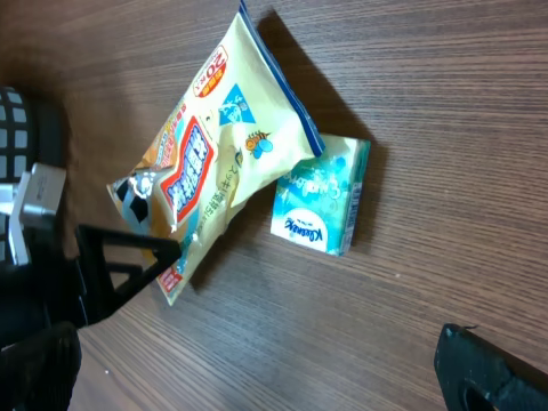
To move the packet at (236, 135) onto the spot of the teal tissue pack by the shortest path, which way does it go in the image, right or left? right
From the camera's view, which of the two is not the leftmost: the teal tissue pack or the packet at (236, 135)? the teal tissue pack
